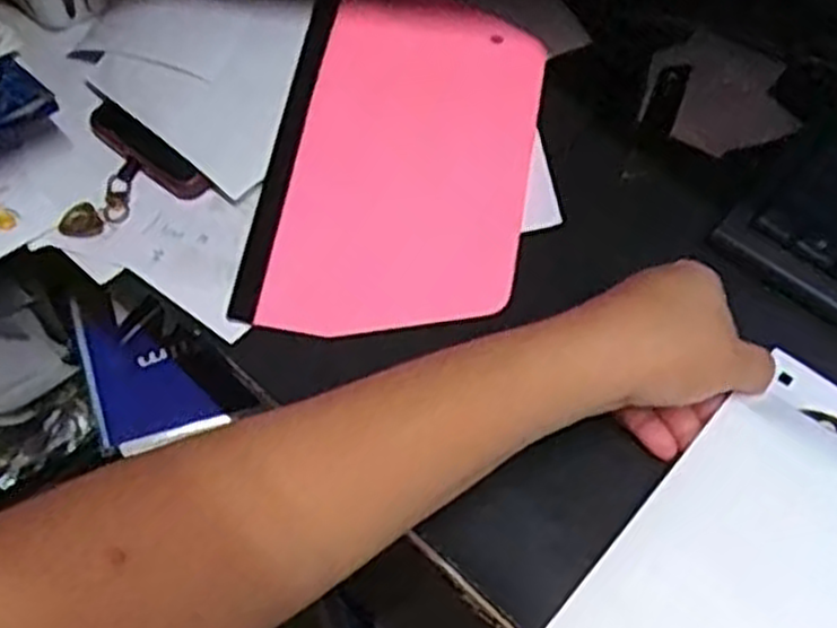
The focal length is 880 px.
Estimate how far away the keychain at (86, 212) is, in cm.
44.4
